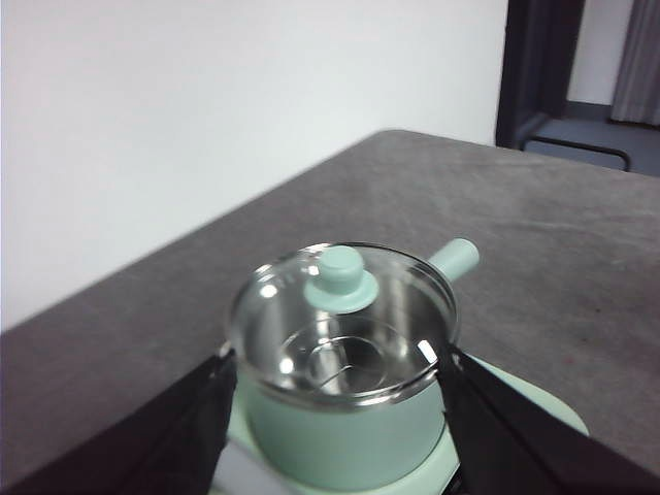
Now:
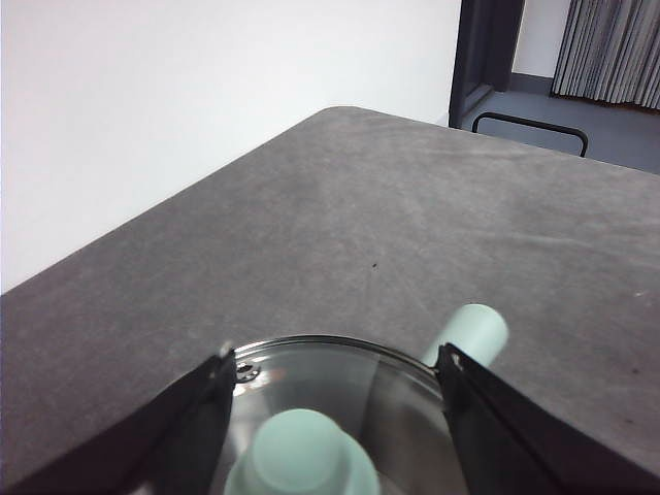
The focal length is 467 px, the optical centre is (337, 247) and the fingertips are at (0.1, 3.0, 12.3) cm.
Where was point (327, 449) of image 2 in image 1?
[354, 258]
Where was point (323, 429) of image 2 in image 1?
[352, 252]
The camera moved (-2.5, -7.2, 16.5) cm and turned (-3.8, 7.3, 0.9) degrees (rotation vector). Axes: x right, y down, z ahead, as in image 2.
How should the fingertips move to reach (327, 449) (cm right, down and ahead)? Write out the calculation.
Match in image 1: (354, 258)
Lens distortion: small
With the camera's turn undone = (354, 258) rotated by (3.8, -7.3, -0.9) degrees = (294, 227)
Disparity in y = 227 - 449 = -222 px
Pixels from centre = 227 - 247 = -20 px
Depth = (focal length · move down - pixels from centre · move ahead) / disparity = (467 · (-7.2) - (-20) · 16.5) / (-222) = (-3362.4 - (-330)) / (-222) = -3032.4 / (-222) = 13.7 cm
Right of the camera = (x - centre x) · depth / focal length = (327 - 337) · 13.7 / 467 = -0.3 cm
Down from the camera = (y - centre y) · depth / focal length = (449 - 247) · 13.7 / 467 = 5.9 cm
From the fingertips = (right, down, depth) - fingertips = (-0.3, 5.9, 13.7) - (0.1, 3.0, 12.3) = (-0.4, 2.9, 1.4) cm
Between the fingers? no
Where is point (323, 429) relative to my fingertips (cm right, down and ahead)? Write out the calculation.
Match in image 1: (352, 252)
Lens distortion: small
With the camera's turn undone = (352, 252) rotated by (3.8, -7.3, -0.9) degrees = (292, 221)
Disparity in y = 221 - 429 = -208 px
Pixels from centre = 221 - 247 = -26 px
Depth = (focal length · move down - pixels from centre · move ahead) / disparity = (467 · (-7.2) - (-26) · 16.5) / (-208) = (-3362.4 - (-429)) / (-208) = -2933.4 / (-208) = 14.1 cm
Right of the camera = (x - centre x) · depth / focal length = (323 - 337) · 14.1 / 467 = -0.4 cm
Down from the camera = (y - centre y) · depth / focal length = (429 - 247) · 14.1 / 467 = 5.5 cm
From the fingertips = (right, down, depth) - fingertips = (-0.4, 5.5, 14.1) - (0.1, 3.0, 12.3) = (-0.5, 2.5, 1.8) cm
Between the fingers? no
